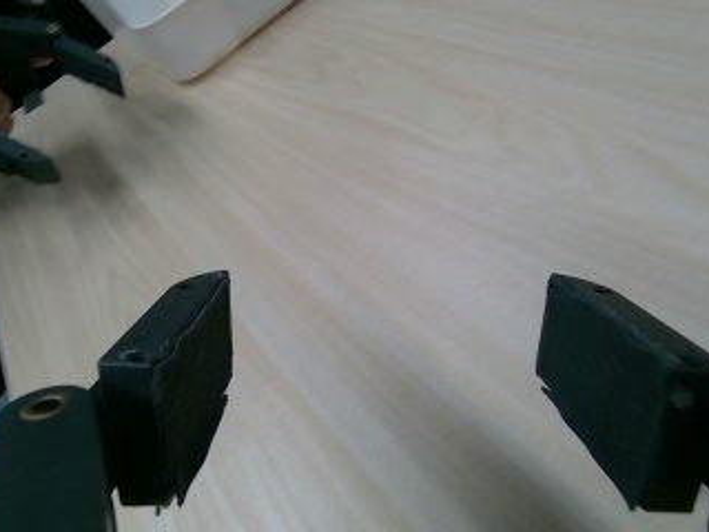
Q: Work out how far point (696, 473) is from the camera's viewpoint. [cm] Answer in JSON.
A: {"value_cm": 6.8}
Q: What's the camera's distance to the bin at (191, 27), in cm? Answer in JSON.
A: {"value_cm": 33.0}
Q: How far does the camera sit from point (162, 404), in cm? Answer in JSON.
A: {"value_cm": 6.4}
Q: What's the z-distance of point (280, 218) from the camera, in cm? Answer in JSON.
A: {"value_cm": 23.0}
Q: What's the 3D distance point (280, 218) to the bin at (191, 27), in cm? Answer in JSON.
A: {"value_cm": 19.2}
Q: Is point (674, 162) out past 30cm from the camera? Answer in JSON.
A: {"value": false}
